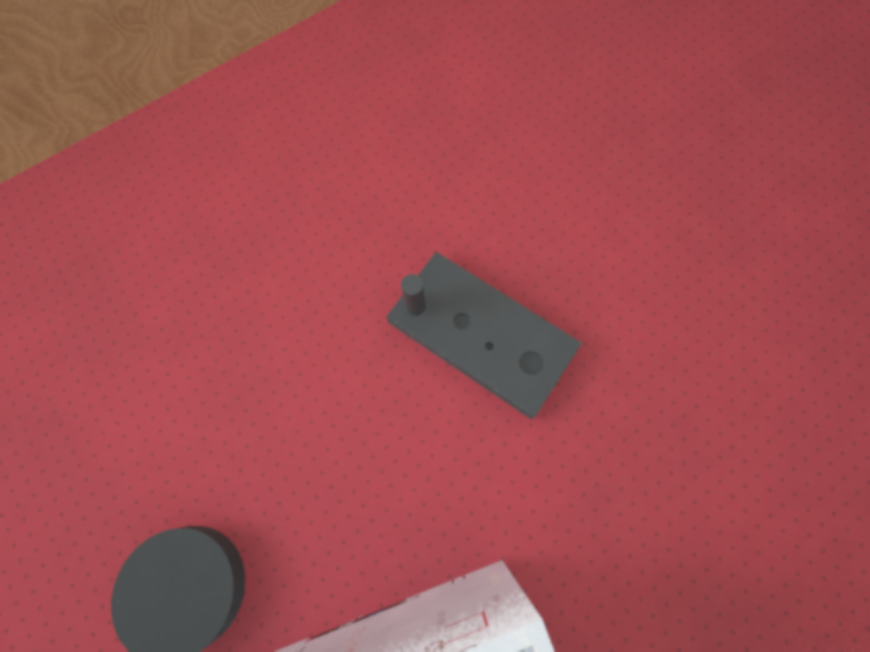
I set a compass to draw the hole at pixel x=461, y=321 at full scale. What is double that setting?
1.0 centimetres

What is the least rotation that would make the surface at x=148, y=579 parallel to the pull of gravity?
90 deg

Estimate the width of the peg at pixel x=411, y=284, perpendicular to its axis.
1.1 centimetres

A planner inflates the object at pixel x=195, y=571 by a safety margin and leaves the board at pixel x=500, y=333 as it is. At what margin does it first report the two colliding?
14.4 centimetres

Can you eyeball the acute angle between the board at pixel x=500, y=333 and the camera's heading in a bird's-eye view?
50 deg

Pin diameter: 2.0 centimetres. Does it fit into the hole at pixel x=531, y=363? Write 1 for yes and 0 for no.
0

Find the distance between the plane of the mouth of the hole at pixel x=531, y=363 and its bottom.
0.4 centimetres

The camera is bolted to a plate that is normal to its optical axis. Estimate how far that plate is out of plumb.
73 deg

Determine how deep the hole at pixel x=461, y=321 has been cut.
0.3 centimetres

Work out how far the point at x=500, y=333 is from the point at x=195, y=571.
19.8 centimetres

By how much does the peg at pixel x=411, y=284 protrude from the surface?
3.4 centimetres

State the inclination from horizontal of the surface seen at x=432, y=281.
0 deg

